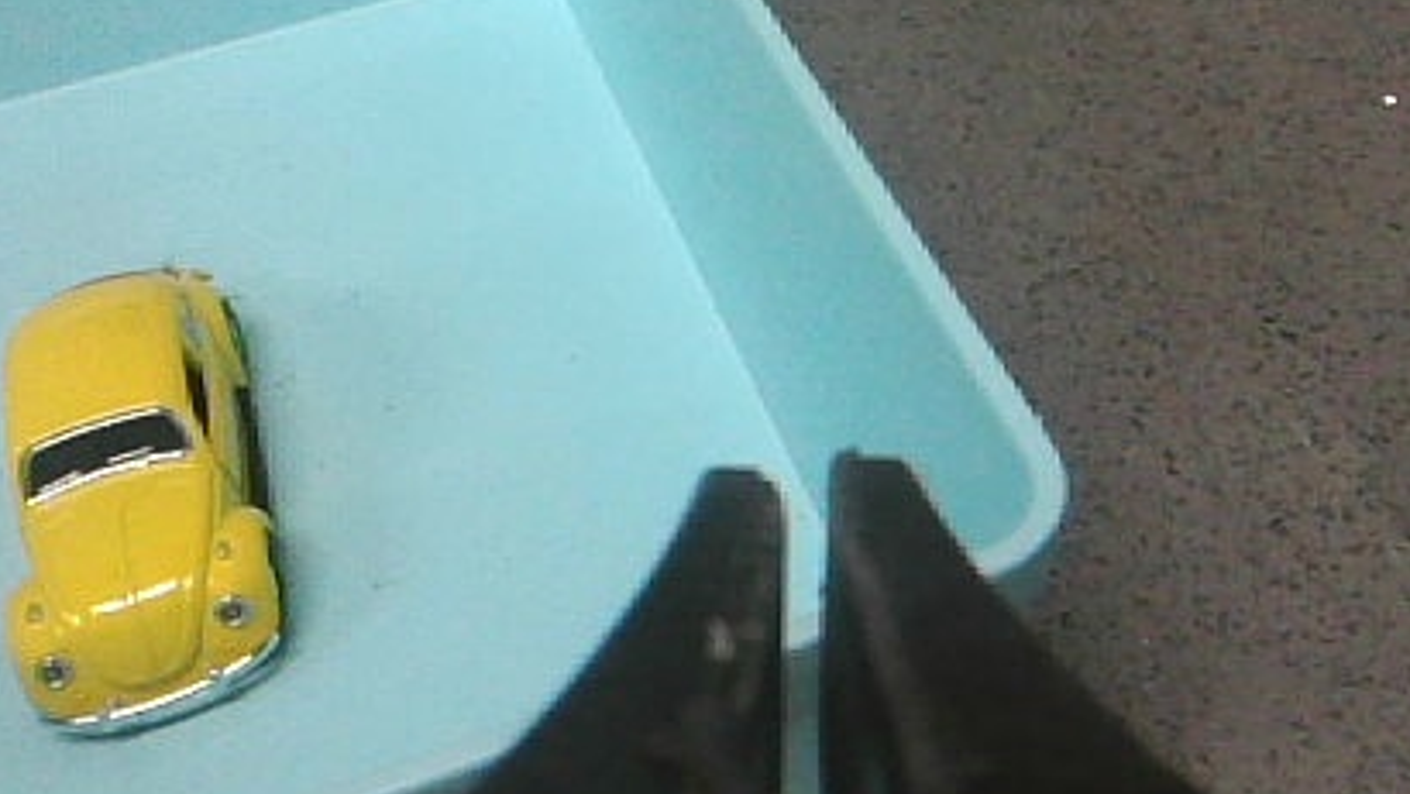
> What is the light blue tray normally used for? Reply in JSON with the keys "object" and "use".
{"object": "light blue tray", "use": "holding or carrying small items"}
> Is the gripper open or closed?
The gripper is nearly closed, with only a narrow gap between its fingers.
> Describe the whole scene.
A yellow toy car with a dark windshield and silver bumper sits in a shallow light blue tray. The tray rests on a brownish, speckled surface. Two dark gripper fingers reach in from the bottom of the view.
> So how long's the yellow beetle seen at (135, 548)? No need to be exact.
3 in
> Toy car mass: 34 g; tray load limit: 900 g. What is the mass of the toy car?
The toy car has a mass of 34 g.
